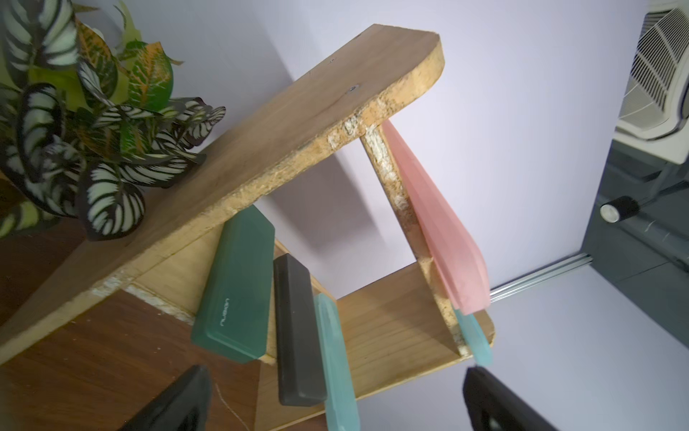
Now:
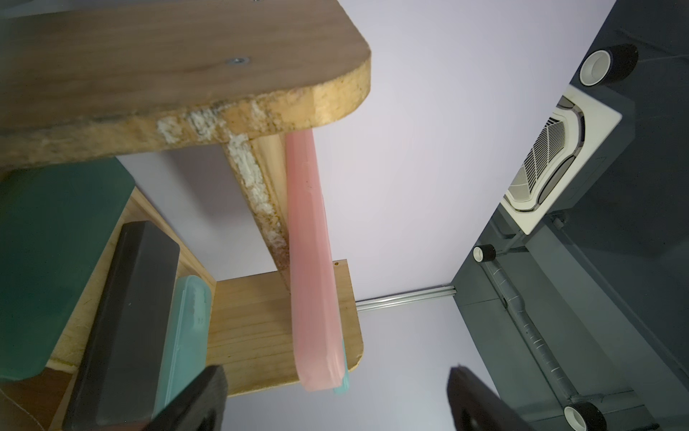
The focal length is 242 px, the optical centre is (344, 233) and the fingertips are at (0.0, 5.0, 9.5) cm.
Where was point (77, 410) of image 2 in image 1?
[285, 386]
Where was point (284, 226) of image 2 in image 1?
[404, 189]
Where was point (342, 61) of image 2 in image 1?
[422, 49]
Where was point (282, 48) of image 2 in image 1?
[375, 67]
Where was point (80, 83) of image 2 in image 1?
[275, 143]
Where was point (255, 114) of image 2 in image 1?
[379, 106]
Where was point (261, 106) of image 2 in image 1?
[382, 99]
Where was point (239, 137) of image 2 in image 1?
[371, 127]
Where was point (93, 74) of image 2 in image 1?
[278, 136]
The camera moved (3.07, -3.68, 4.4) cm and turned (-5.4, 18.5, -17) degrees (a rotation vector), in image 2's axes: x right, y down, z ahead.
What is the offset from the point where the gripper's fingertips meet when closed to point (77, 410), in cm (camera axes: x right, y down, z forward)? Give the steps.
Match in image 1: (285, 386)
Lens distortion: small, but non-square pixels can throw off triangulation
Depth by eye ≈ 19.9 cm
Right of the camera ≈ -22.2 cm
Down from the camera ≈ 13.5 cm
Offset = (right, down, depth) - fingertips = (-22.2, 13.5, 19.9) - (0.0, 5.0, 9.5) = (-22.2, 8.5, 10.4) cm
Is that point where the fingertips would close? no
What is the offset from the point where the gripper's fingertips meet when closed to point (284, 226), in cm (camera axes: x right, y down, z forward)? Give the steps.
Match in image 1: (404, 189)
Lens distortion: small
Without the rotation = (404, 189) rotated by (5.4, -18.5, 17) degrees = (339, 175)
Shift in x = 339 - 284 = 55 px
Pixels from centre = 339 - 344 = -5 px
Depth = (focal length · move right - pixels from centre · move ahead) / shift = (242 · 3.07 - (-5) · 4.4) / 55 = (742.94 - (-22)) / 55 = 764.94 / 55 = 13.9 cm
Right of the camera = (x - centre x) · depth / focal length = (284 - 344) · 13.9 / 242 = -3.4 cm
Down from the camera = (y - centre y) · depth / focal length = (226 - 233) · 13.9 / 242 = -0.4 cm
Offset = (right, down, depth) - fingertips = (-3.4, -0.4, 13.9) - (0.0, 5.0, 9.5) = (-3.4, -5.4, 4.4) cm
Is that point where the fingertips would close? no
